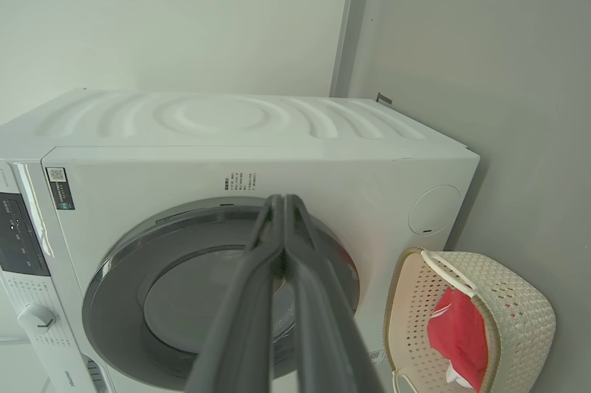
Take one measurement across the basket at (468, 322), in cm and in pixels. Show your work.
Physical size: about 26.8 cm
Edge pixels: (385, 322), (555, 322)
Size in the image = 555 - 385 = 170 px
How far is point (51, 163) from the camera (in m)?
0.392
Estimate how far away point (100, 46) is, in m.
0.843
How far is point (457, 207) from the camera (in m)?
0.514
